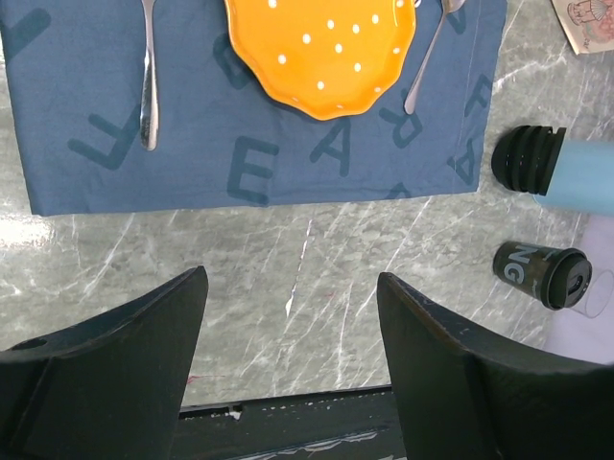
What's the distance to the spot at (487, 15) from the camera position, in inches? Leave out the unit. 17.3
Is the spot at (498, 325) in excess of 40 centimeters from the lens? Yes.
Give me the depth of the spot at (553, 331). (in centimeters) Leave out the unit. 77.4
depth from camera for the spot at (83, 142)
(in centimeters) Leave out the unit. 27.5
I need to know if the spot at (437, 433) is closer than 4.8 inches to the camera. Yes.
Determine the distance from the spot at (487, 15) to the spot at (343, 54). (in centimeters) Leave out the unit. 21.6
